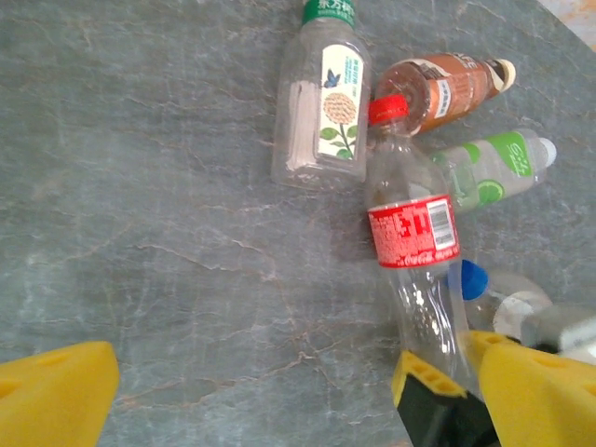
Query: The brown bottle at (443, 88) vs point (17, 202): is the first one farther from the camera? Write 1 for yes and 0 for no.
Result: 1
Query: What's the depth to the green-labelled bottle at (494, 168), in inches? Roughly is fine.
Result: 12 inches
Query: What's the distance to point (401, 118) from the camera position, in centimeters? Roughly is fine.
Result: 28 centimeters
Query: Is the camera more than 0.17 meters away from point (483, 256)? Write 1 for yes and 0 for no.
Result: 1
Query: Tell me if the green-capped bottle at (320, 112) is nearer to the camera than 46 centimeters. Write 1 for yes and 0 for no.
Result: 1
